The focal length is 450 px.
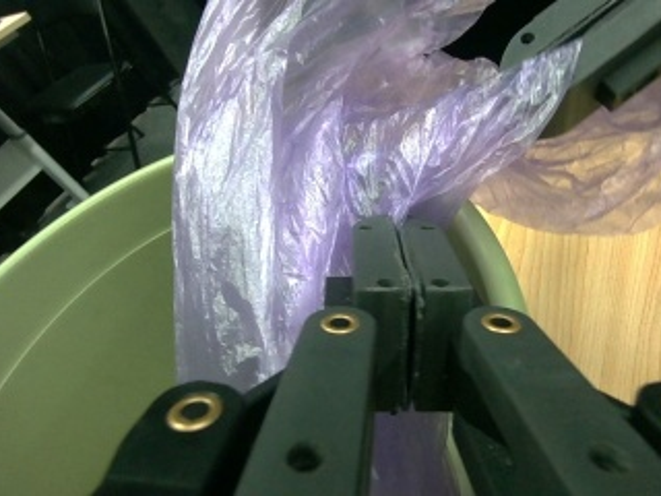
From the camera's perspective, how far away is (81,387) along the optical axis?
8.51 inches

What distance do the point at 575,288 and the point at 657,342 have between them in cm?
6.0

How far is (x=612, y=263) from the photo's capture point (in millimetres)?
311

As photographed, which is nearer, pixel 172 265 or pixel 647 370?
pixel 172 265

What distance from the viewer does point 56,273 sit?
0.211 meters

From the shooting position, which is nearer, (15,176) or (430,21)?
(430,21)

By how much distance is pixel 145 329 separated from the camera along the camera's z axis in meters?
0.237

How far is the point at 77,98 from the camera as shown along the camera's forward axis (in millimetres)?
1657

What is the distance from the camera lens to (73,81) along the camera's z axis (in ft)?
5.998

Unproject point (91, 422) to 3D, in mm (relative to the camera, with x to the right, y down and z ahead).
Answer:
(-112, 82, 217)

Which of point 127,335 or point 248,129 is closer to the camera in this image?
point 248,129

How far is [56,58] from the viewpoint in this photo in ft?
6.366

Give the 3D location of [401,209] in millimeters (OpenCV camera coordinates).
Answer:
(17, -9, 103)

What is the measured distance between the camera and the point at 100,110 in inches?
82.34

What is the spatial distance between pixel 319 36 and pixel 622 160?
8.5cm

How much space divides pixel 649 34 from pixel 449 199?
54 mm
